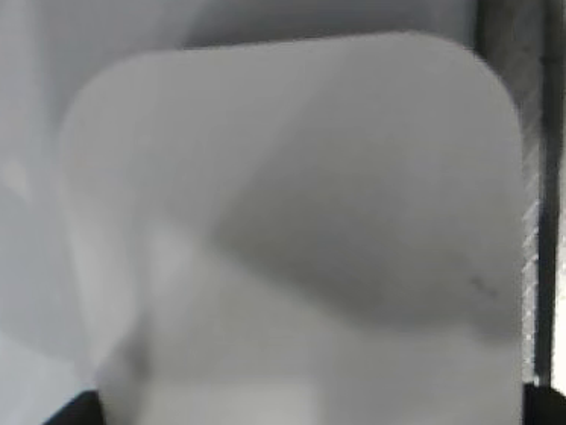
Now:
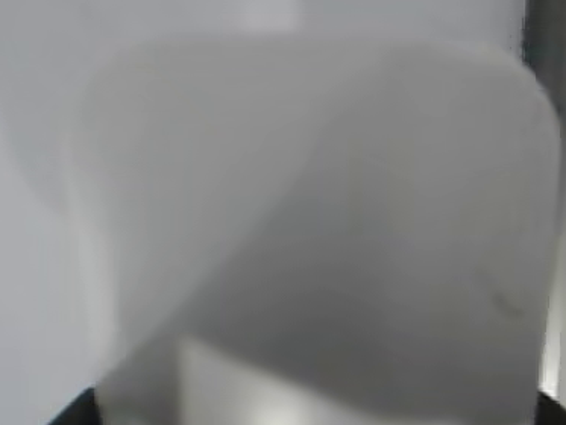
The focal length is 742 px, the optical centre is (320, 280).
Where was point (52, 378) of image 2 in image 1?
out of view
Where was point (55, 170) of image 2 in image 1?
out of view
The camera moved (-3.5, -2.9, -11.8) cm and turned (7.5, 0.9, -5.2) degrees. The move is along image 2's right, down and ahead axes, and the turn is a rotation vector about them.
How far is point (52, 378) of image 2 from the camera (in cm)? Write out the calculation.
In image 1: out of view, so can't triangulate
Depth by eye ~ 25.9 cm
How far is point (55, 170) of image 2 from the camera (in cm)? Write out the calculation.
In image 1: out of view, so can't triangulate
Depth by eye ~ 23.4 cm
